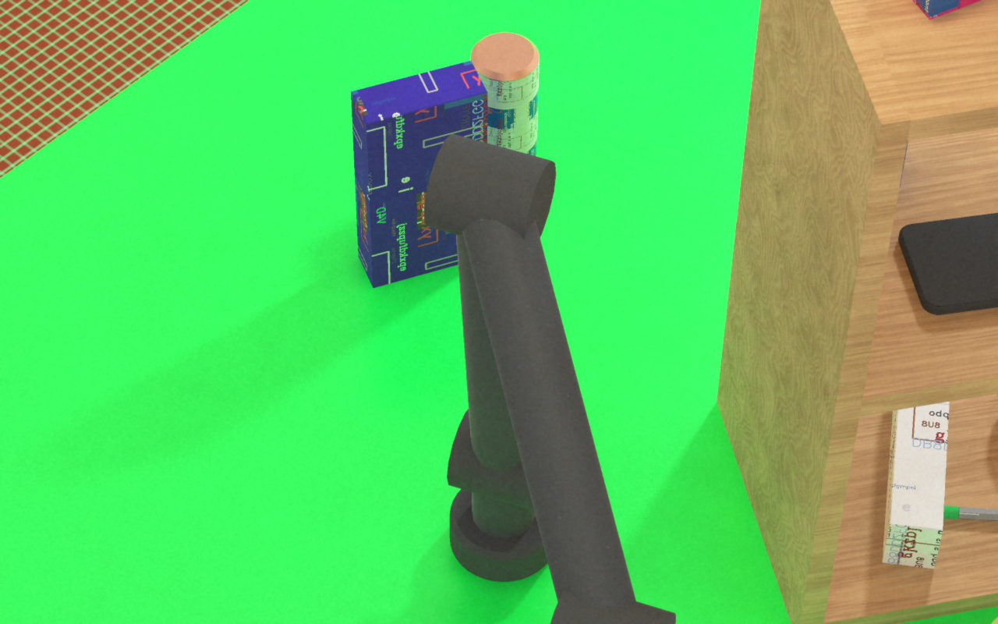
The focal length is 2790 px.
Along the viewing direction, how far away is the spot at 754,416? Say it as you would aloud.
One hundred ninety-nine centimetres
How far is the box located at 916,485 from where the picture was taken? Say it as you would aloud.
One hundred ninety-seven centimetres
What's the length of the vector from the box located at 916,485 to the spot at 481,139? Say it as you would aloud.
Forty-one centimetres
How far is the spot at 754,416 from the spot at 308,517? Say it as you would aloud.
Thirty-three centimetres
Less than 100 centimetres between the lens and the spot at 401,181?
Nope
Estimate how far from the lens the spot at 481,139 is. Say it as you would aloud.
Two hundred nine centimetres
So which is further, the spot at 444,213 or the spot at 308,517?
The spot at 308,517
